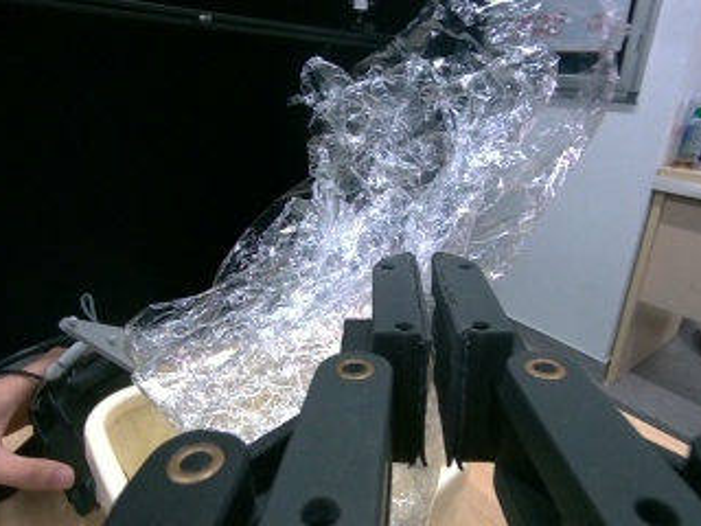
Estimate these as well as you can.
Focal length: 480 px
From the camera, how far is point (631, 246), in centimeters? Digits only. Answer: 140.8
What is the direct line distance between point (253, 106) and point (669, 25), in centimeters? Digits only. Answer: 113.2
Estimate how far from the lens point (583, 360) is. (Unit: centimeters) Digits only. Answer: 160.1
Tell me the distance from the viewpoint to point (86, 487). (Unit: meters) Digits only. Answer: 0.340
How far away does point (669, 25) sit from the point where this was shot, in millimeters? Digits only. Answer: 1213
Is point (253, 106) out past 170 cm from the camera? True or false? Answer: False
